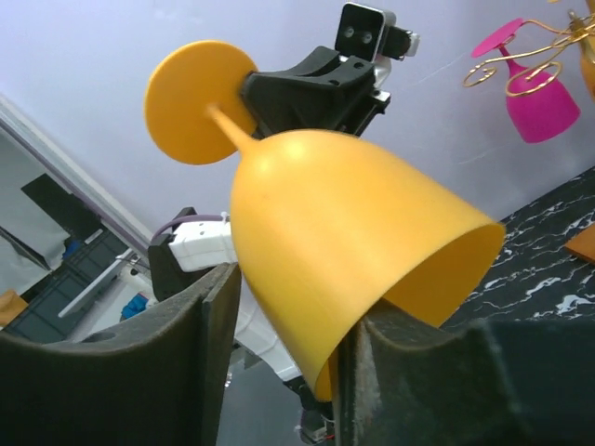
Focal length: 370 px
depth from camera for pixel (202, 22)
Give it in cm. Number only. Answer: 65.4
How far off is pixel (392, 166) from whoever took this picture? Give it in cm. Number only. Answer: 12.4
Pixel (23, 26) is how far from the camera? Give it in cm. Number only. Answer: 67.8
i need the depth for pixel (472, 95)
Give it in cm. Number only. Answer: 67.7
Give me the depth of pixel (11, 133). Give it in cm. Number only. Answer: 73.7
Please give distance of pixel (472, 95) from pixel (573, 212). Give it in cm. Number only. Answer: 27.5
camera-to-pixel (573, 212) minus camera-to-pixel (186, 106)? Give it in cm. Number only. Answer: 42.6
